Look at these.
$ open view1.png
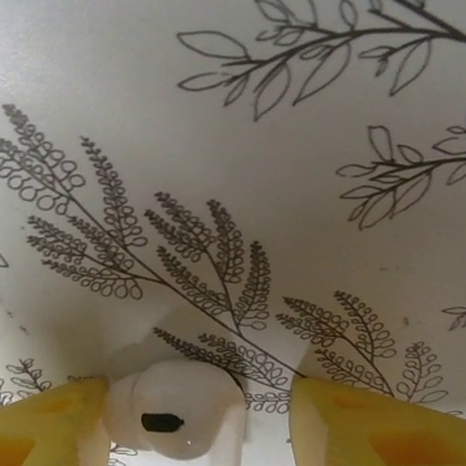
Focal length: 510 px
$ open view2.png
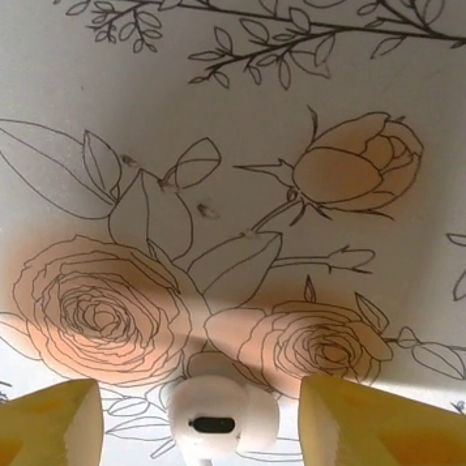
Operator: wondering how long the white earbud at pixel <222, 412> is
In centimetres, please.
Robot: About 2.2 cm
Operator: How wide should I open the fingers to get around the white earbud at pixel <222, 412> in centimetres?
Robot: About 1.5 cm
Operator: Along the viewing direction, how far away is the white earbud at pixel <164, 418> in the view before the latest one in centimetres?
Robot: About 8.4 cm
